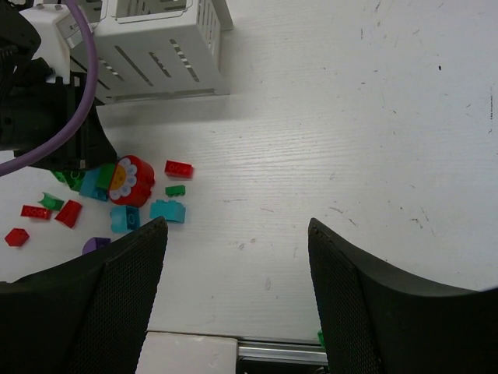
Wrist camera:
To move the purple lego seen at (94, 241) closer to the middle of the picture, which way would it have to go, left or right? right
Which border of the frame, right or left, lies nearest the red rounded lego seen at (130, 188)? left
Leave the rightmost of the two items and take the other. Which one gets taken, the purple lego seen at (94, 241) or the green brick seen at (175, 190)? the purple lego
